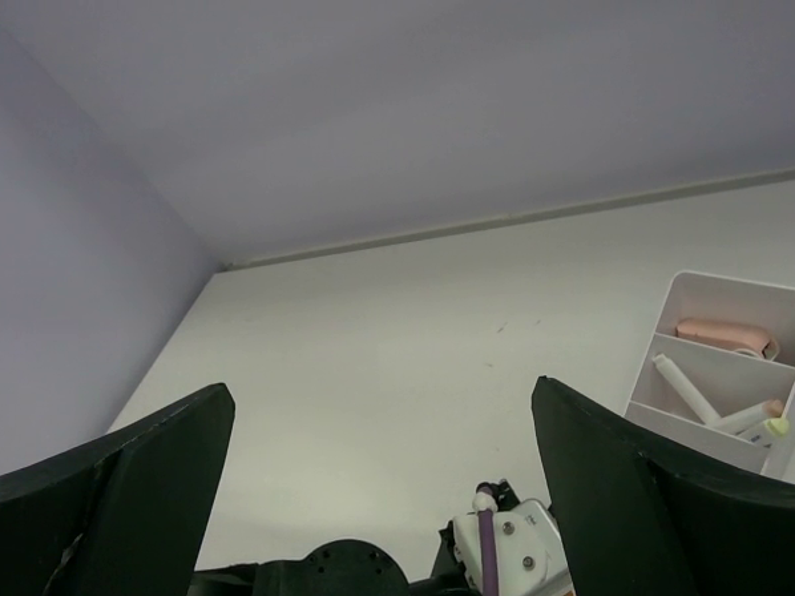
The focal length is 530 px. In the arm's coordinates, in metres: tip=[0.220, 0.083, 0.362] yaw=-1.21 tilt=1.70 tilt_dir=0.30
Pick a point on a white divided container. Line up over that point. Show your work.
White divided container: at (735, 382)
Going straight down, the gripper lands at: (535, 591)
Error right in the picture: about 0.148 m
Error up in the picture: about 0.147 m
Picture right, in the arm's axes = (cos(yaw), sin(yaw)) = (cos(-1.21), sin(-1.21)) = (0.353, -0.936)
Picture up, in the arm's axes = (-sin(yaw), cos(yaw)) = (0.936, 0.353)
Move = error right * picture right + error up * picture up = 0.148 * (0.353, -0.936) + 0.147 * (0.936, 0.353) = (0.190, -0.087) m
Target = tip + move = (0.220, 0.083) + (0.190, -0.087) = (0.410, -0.004) m
Length of the move = sqrt(0.190^2 + (-0.087)^2) = 0.209 m
Lined up already (within 0.02 m)? 0.209 >= 0.02, so no
